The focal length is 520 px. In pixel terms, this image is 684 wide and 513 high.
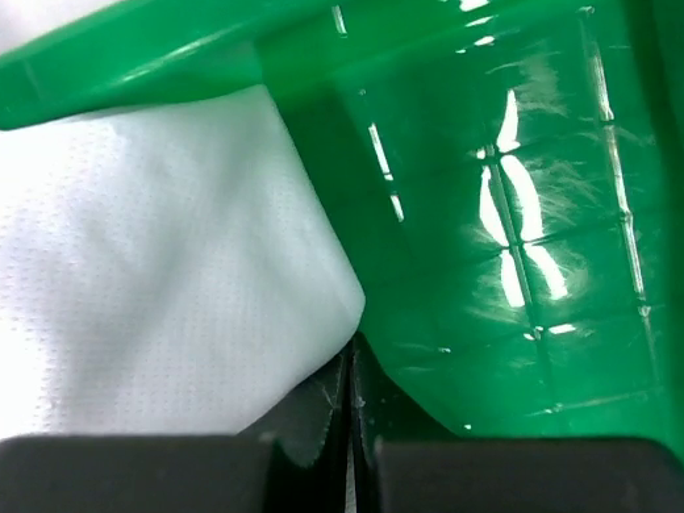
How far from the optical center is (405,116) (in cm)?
13.1

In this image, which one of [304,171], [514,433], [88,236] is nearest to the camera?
[88,236]

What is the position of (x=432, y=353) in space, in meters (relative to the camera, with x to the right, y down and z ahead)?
(0.026, 0.028, 0.150)

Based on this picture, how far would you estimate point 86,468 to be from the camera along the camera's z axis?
33 mm

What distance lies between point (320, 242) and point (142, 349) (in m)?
0.050

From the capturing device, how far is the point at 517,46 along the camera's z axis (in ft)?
0.399

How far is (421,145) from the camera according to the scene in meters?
0.133

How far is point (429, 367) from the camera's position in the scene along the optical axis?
0.496 feet

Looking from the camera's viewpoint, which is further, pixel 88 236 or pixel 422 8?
pixel 422 8

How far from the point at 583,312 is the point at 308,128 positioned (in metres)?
0.090

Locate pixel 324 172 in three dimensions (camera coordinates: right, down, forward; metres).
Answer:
(-0.005, -0.022, 0.139)

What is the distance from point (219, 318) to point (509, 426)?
99mm

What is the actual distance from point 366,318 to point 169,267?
0.221 feet

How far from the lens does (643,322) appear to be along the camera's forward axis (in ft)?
0.449

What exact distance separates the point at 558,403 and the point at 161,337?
0.114m

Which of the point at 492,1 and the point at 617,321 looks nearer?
the point at 492,1

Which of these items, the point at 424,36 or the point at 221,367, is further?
the point at 424,36

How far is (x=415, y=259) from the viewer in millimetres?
142

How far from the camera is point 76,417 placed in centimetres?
8.5

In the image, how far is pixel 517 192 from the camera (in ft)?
0.433

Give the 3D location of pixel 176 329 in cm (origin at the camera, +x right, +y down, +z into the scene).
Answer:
(-3.1, 1.4, 9.6)

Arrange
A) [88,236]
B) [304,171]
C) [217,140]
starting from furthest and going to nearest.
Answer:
[304,171]
[217,140]
[88,236]
